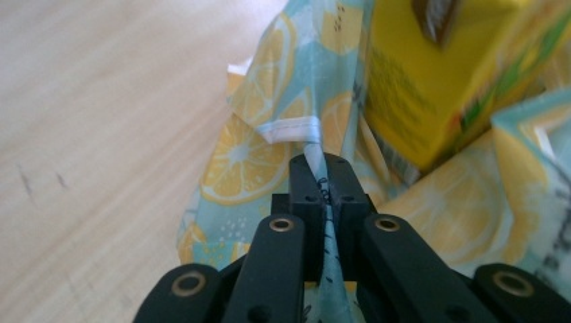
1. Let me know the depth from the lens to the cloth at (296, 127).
I'd estimate 10.9 centimetres.
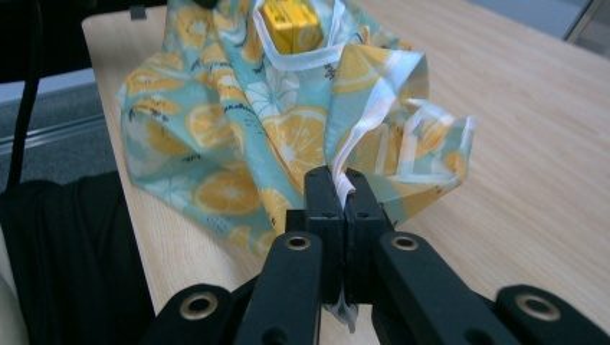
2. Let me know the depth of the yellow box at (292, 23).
I'd estimate 18.7 centimetres.
